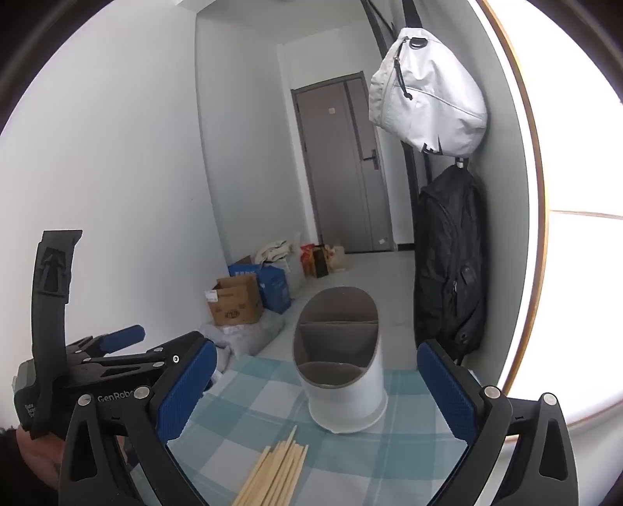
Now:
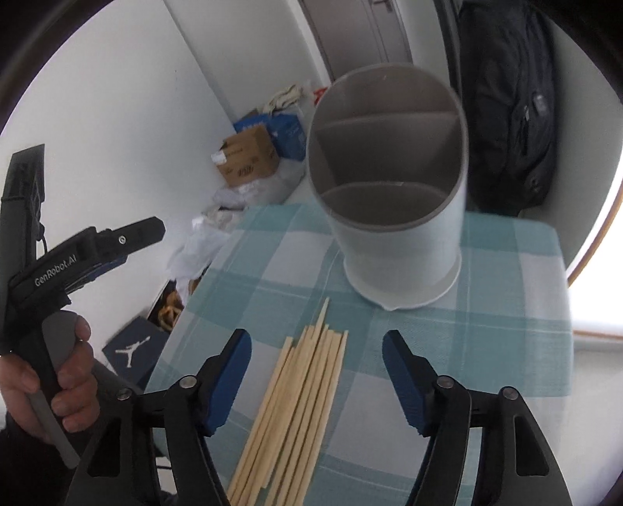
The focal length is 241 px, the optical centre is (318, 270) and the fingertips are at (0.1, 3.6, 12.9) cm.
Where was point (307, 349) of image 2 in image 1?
[279, 454]
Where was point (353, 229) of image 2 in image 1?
[313, 386]
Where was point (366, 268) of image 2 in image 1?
[320, 407]
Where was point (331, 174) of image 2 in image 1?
[305, 352]
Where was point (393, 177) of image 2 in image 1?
[338, 359]
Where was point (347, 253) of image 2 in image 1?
[310, 399]
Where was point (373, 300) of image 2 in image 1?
[325, 427]
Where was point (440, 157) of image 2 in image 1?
[367, 346]
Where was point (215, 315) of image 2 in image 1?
[211, 425]
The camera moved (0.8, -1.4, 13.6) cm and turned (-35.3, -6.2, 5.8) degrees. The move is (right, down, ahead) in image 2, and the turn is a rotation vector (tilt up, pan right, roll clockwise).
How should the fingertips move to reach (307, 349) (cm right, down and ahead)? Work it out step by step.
Same point in image 1: (279, 454)
Lens distortion: too large to triangulate
Depth ≈ 20.6 cm
Right of the camera ≈ -1.0 cm
Down from the camera ≈ 7.0 cm
Offset = (right, down, depth) − fingertips = (-1.0, 7.0, 20.6) − (0.1, 3.6, 12.9) = (-1.1, 3.4, 7.7) cm
Between the fingers? no
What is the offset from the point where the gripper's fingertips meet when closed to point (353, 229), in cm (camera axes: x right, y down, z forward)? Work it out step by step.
Same point in image 1: (313, 386)
Lens distortion: small
Without the rotation = (313, 386) rotated by (35.3, 6.2, -5.8) degrees = (343, 228)
Disparity in x = 343 − 353 = -10 px
Pixels from centre = 343 − 318 = 25 px
Depth = (focal length × move right − pixels from centre × move ahead) ÷ disparity = (241 × 0.8 − 25 × 13.6) ÷ (-10) = (192.8 − 340) ÷ (-10) = -147.2 ÷ (-10) = 14.7 cm
Right of the camera = (x − centre x) × depth ÷ focal length = (353 − 318) × 14.7 ÷ 241 = 2.1 cm
Down from the camera = (y − centre y) × depth ÷ focal length = (229 − 270) × 14.7 ÷ 241 = -2.5 cm
Offset = (right, down, depth) − fingertips = (2.1, -2.5, 14.7) − (0.1, 3.6, 12.9) = (2.0, -6.1, 1.8) cm
Between the fingers? no
